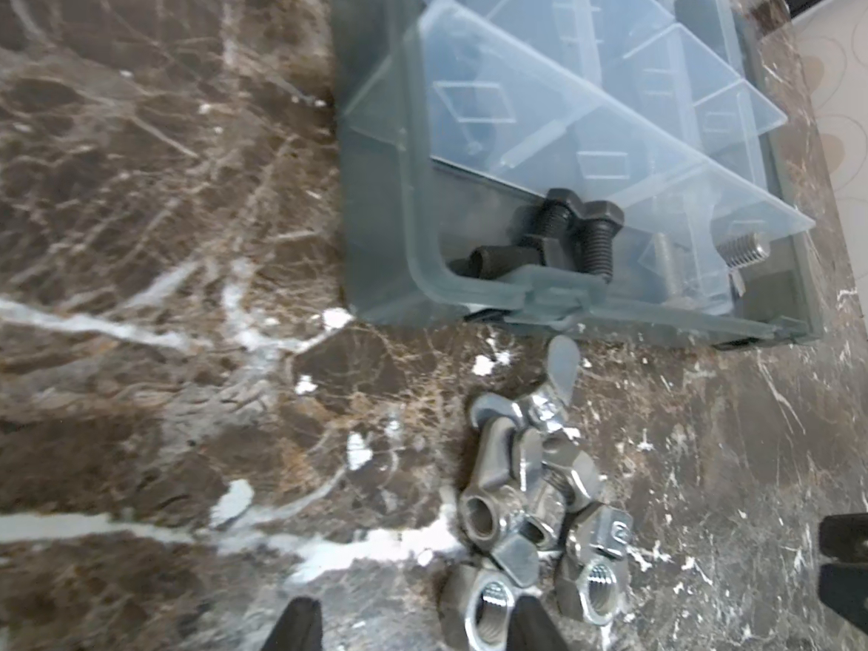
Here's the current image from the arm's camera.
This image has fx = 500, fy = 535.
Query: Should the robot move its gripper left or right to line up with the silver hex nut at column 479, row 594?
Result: right
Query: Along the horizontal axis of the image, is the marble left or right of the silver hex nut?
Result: left
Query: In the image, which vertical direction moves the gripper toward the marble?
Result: up
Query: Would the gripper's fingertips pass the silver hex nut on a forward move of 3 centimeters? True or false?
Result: false
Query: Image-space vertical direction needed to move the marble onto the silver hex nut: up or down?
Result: down
